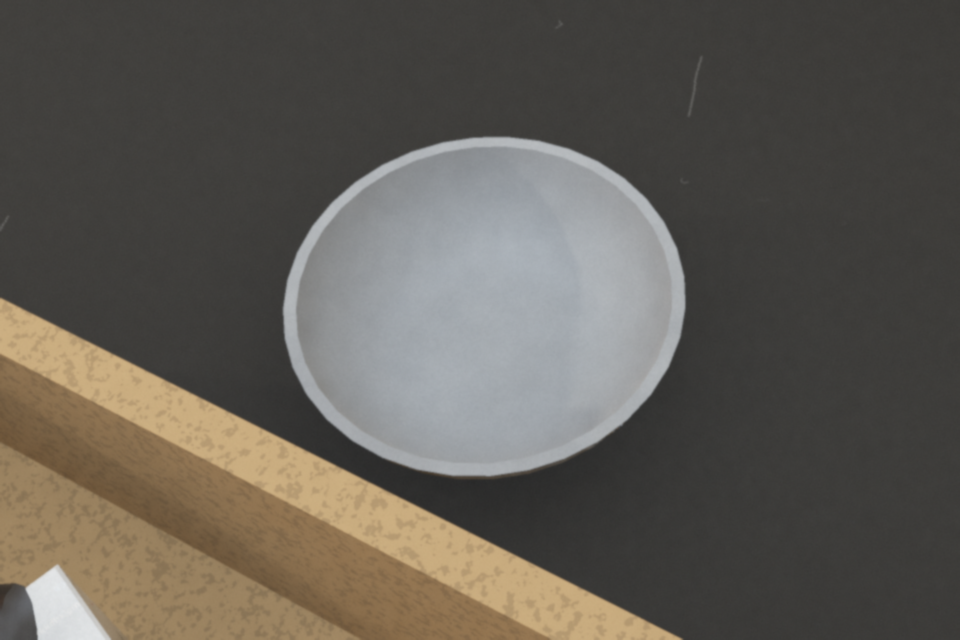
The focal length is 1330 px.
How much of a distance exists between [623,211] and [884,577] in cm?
10.6

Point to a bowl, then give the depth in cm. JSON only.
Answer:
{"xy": [484, 307], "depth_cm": 34.0}

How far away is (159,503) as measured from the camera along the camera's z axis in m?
0.293

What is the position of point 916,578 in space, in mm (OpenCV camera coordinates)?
(97, 58, 297)

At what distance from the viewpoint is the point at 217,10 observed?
1.347 feet

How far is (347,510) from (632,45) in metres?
0.202

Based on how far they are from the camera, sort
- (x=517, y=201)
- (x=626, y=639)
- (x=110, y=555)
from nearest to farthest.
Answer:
(x=626, y=639) → (x=110, y=555) → (x=517, y=201)

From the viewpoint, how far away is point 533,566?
0.744ft

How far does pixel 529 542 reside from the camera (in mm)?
309

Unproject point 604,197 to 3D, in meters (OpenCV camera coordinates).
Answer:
(0.031, -0.031, 0.333)

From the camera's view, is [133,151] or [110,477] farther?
[133,151]

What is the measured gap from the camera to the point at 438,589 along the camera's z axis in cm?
23.1

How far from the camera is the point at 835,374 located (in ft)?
1.069

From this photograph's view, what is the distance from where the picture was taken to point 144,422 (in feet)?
0.815

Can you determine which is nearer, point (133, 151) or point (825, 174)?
point (825, 174)

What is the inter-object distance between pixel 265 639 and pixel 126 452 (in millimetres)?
58

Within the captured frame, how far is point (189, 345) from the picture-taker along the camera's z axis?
1.136 feet

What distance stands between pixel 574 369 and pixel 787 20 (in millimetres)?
134
